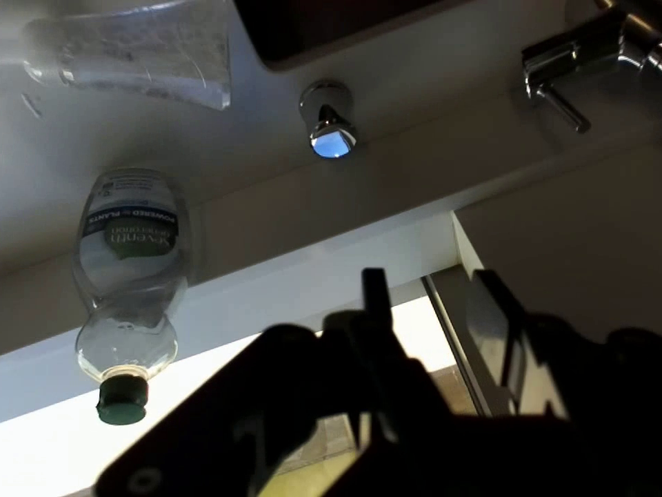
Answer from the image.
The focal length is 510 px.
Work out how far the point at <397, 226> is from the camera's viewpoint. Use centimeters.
43.2 cm.
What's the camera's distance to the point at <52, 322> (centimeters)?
45.9 cm.
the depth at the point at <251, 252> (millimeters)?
441 mm.
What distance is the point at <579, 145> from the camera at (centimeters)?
40.9 cm.
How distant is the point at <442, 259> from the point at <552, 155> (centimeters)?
13.5 cm.
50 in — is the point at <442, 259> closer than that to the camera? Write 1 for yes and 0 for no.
1
